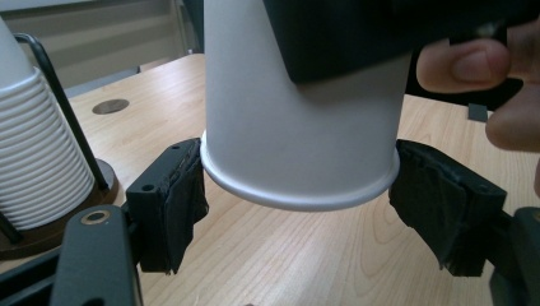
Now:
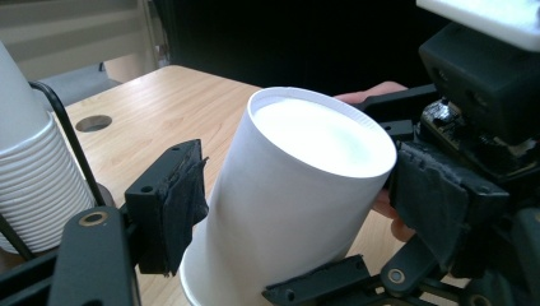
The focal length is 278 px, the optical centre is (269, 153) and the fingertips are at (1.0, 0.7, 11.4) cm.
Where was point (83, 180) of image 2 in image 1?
[78, 153]
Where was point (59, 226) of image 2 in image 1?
[48, 200]
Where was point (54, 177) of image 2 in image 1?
[38, 141]
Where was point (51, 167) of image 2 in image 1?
[34, 128]
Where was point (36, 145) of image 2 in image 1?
[11, 99]
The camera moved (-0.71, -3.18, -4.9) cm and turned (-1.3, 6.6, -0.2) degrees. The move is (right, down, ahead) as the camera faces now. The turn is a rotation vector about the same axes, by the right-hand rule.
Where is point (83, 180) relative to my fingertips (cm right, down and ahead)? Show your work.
In image 1: (78, 153)
Lens distortion: small
With the camera's turn undone = (78, 153) rotated by (1.3, -6.6, 0.2) degrees = (27, 146)
Parallax in x = 27 − 83 = -56 px
Pixels from centre = 27 − 269 = -242 px
Depth = (focal length × move right − pixels from centre × move ahead) / parallax = (278 × (-0.71) − (-242) × (-4.9)) / (-56) = (-197.38 − 1185.8) / (-56) = -1383.18 / (-56) = 24.7 cm
Right of the camera ≈ -16.8 cm
Down from the camera ≈ 2.5 cm
From the fingertips = (right, down, depth) − fingertips = (-16.8, 2.5, 24.7) − (1.0, 0.7, 11.4) = (-17.8, 1.8, 13.3) cm
Would closing now pinch that exact spot? no
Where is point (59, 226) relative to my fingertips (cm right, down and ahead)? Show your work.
In image 1: (48, 200)
Lens distortion: small
With the camera's turn undone = (48, 200) rotated by (1.3, -6.6, 0.2) degrees = (-9, 197)
Parallax in x = -9 − 59 = -68 px
Pixels from centre = -9 − 269 = -278 px
Depth = (focal length × move right − pixels from centre × move ahead) / parallax = (278 × (-0.71) − (-278) × (-4.9)) / (-68) = (-197.38 − 1362.2) / (-68) = -1559.58 / (-68) = 22.9 cm
Right of the camera ≈ -17.6 cm
Down from the camera ≈ 6.1 cm
From the fingertips = (right, down, depth) − fingertips = (-17.6, 6.1, 22.9) − (1.0, 0.7, 11.4) = (-18.6, 5.4, 11.5) cm
Would closing now pinch that exact spot? no
